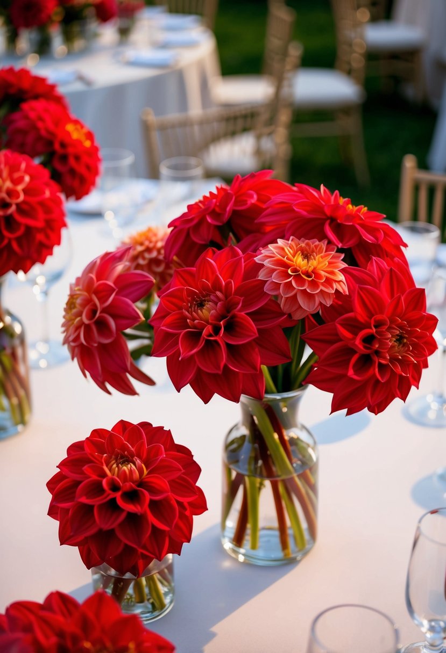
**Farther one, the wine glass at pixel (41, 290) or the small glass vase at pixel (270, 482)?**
the wine glass

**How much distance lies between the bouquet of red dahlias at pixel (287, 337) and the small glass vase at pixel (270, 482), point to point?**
0.153 m

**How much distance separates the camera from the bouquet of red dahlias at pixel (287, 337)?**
1.078 m

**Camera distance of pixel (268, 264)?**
1.009 m

